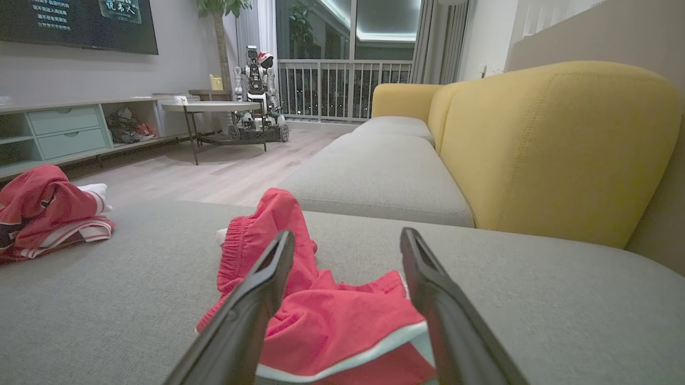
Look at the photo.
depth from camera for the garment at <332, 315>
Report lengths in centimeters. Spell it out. Twenty centimetres
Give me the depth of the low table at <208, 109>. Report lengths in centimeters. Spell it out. Two hundred eight centimetres
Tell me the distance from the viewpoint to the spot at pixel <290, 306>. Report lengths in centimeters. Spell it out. Twenty-one centimetres
